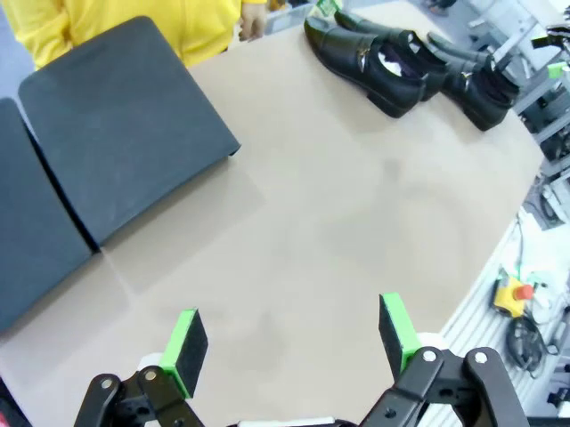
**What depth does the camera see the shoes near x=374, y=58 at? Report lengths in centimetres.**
Looks like 48.9 cm.

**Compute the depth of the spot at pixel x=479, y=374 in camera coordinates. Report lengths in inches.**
3.0 in from the camera.

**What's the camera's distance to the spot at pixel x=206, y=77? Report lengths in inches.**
The depth is 19.5 in.

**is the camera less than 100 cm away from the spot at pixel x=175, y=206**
Yes

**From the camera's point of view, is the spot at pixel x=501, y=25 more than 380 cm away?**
No

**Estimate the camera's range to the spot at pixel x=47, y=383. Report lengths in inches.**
The depth is 11.8 in.

